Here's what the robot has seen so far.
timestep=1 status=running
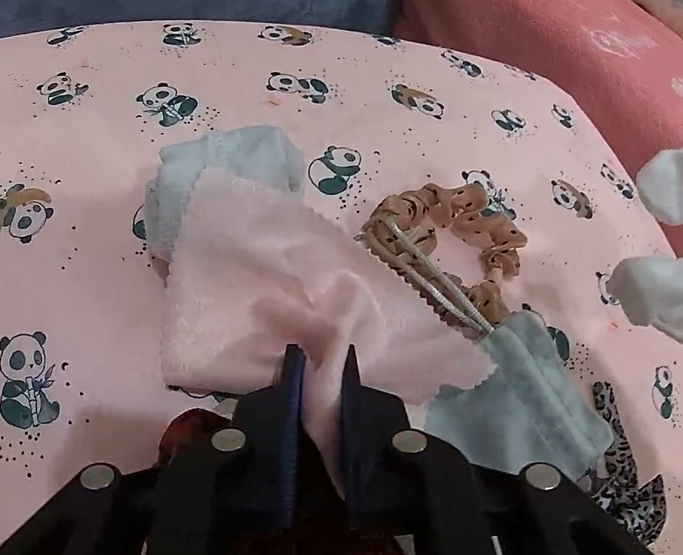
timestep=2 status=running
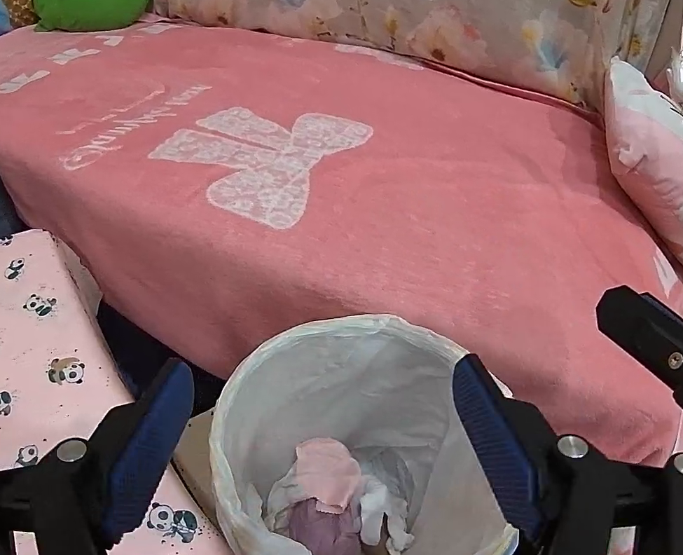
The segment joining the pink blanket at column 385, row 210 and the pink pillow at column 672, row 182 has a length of 416 millimeters.
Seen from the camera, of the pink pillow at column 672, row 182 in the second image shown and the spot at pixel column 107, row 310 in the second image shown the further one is the spot at pixel column 107, row 310 in the second image shown.
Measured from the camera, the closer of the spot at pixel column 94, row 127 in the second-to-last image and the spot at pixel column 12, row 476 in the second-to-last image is the spot at pixel column 12, row 476 in the second-to-last image.
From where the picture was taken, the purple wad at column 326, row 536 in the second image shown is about 376 millimeters away.
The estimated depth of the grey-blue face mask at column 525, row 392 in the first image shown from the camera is 136 millimeters.
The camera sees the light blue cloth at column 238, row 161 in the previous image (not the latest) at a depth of 127 millimeters.
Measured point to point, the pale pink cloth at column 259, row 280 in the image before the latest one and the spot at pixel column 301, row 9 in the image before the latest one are 457 millimeters apart.
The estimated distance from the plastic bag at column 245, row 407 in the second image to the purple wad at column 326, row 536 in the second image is 173 millimeters.
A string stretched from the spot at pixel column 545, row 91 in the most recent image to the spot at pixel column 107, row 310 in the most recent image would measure 908 millimeters.
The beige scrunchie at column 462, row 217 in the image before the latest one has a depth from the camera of 192 millimeters.
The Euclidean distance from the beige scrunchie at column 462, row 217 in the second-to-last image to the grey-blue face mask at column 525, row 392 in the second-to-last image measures 88 millimeters.
